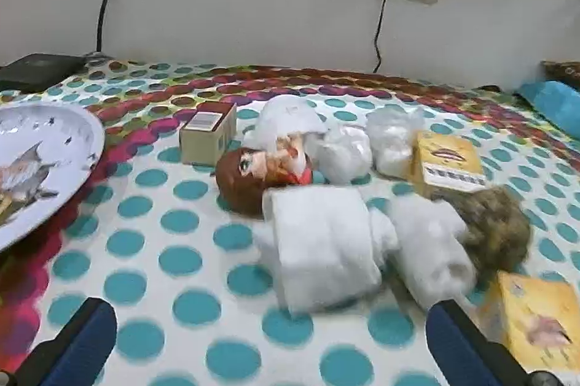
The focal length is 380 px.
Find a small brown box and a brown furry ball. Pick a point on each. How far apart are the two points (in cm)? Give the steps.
Small brown box: pixel (206, 133), depth ≈ 27.5 cm
Brown furry ball: pixel (498, 231), depth ≈ 17.5 cm
Gap across the image ≈ 18.1 cm
Depth gap = 27.5 − 17.5 = 10.0 cm
Straight-line distance = √(gap across the image² + depth gap²) = √(18.1² + 10.0²) = 20.7 cm
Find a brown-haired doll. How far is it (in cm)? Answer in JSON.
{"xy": [258, 173], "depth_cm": 22.2}
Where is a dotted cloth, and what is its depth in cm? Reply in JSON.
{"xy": [215, 378], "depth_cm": 14.8}
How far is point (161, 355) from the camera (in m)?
0.156
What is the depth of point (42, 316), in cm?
16.3
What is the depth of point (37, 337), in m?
0.152
